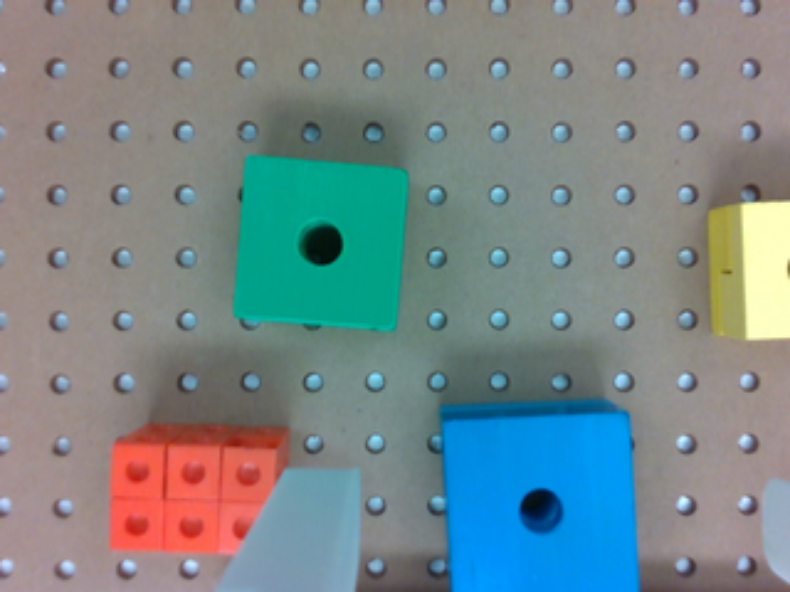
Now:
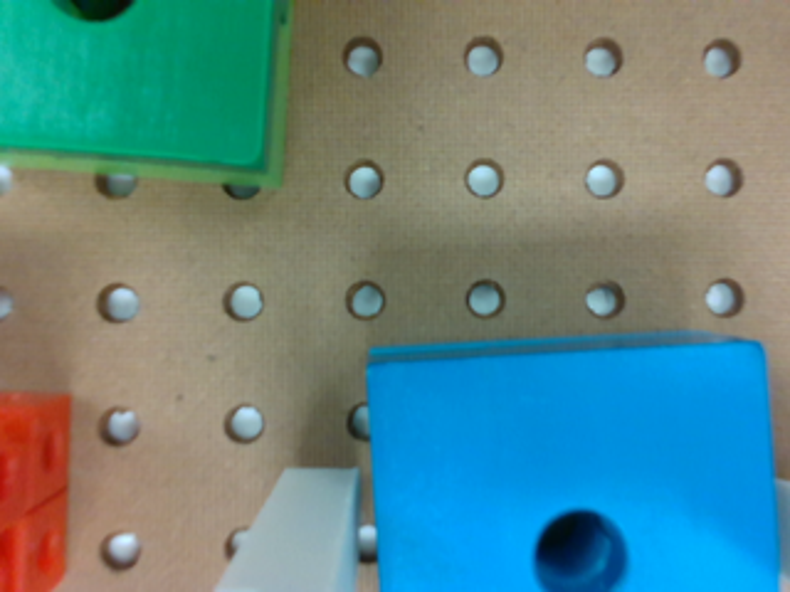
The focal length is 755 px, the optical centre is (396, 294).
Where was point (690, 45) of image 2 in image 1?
[607, 251]
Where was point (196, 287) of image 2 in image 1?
[351, 374]
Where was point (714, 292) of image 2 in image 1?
[619, 378]
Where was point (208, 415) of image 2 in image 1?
[357, 439]
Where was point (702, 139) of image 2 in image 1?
[613, 299]
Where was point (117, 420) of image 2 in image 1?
[311, 440]
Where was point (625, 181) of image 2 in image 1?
[572, 321]
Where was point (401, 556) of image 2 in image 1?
[457, 509]
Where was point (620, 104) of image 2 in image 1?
[570, 282]
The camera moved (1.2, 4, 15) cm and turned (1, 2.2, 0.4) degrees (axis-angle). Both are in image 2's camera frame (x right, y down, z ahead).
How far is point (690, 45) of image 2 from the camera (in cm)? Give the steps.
Same point in image 1: (607, 251)
Lens distortion: small
Without the rotation = (607, 251) rotated by (-1, -2.2, -0.4) degrees = (576, 263)
Disparity in y = 263 − 45 = 218 px
Pixels from centre = 263 − 294 = -31 px
Depth = (focal length × move down − pixels from centre × move ahead) ÷ disparity = (755 × 4 − (-31) × 15) ÷ 218 = (3020 − (-465)) ÷ 218 = 3485 ÷ 218 = 16.0 cm
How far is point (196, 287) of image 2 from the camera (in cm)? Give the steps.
Same point in image 1: (351, 374)
Lens distortion: small
Without the rotation = (351, 374) rotated by (-1, -2.2, -0.4) degrees = (322, 388)
Disparity in x = 322 − 196 = 126 px
Pixels from centre = 322 − 396 = -74 px
Depth = (focal length × move right − pixels from centre × move ahead) ÷ disparity = (755 × 1.2 − (-74) × 15) ÷ 126 = (906 − (-1110)) ÷ 126 = 2016 ÷ 126 = 16.0 cm
